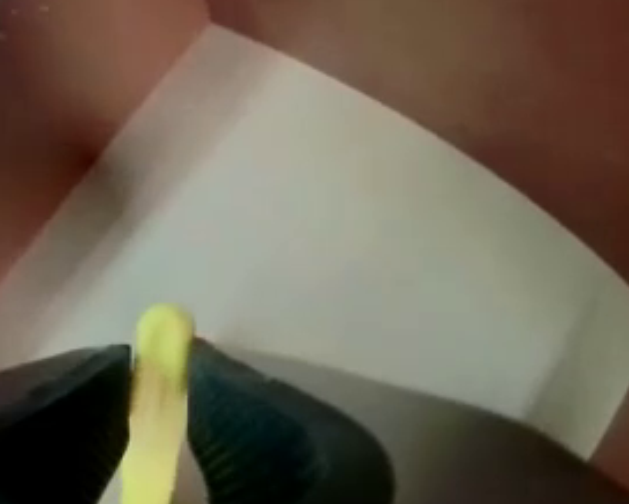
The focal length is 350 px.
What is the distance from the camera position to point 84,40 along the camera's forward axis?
10.2cm

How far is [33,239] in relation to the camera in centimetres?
14.2

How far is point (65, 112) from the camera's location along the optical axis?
11.6 centimetres

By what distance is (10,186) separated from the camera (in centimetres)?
11.0

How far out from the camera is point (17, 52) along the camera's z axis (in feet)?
0.257

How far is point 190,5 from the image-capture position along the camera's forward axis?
14.3 cm

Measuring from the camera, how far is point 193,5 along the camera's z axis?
14.5 cm

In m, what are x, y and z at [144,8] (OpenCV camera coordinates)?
(-0.068, -0.109, 0.119)

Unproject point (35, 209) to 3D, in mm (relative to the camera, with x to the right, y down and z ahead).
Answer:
(-131, -16, 132)

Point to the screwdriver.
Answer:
(151, 426)

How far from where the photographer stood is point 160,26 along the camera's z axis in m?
0.135
